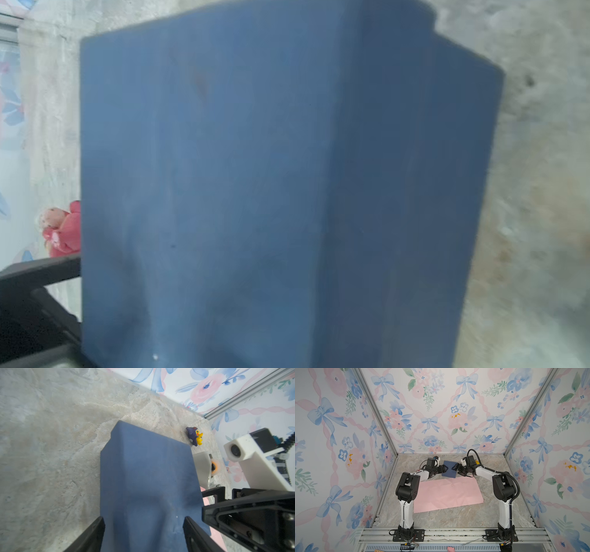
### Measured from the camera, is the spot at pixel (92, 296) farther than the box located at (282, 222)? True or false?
True

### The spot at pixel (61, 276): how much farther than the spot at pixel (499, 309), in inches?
2.7 inches

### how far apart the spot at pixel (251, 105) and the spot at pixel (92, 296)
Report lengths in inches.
4.4 inches

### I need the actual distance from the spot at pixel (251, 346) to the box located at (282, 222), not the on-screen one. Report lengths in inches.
1.1 inches

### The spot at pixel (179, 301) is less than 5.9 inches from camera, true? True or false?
True

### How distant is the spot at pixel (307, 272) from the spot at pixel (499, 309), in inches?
3.1 inches

